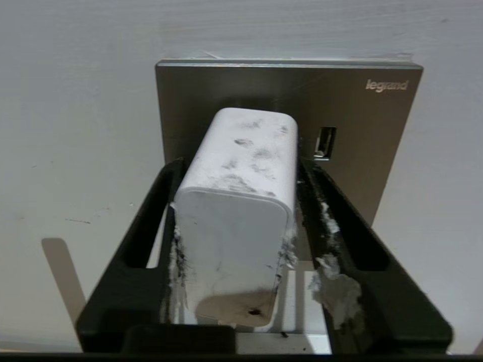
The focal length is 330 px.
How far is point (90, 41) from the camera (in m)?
0.117
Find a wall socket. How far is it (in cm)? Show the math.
Location: (360, 146)
Edge pixels: (155, 73), (398, 145)
Size in the image = √((398 - 155)² + (145 - 73)²) = 253 px
Actual size ≈ 9.2 cm
Depth = focal length · actual size / size in the image = 330 · 9.2 / 253 = 12.0 cm
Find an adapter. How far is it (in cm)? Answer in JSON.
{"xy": [239, 211], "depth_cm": 8.8}
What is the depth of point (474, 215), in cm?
14.2
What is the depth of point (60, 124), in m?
0.134
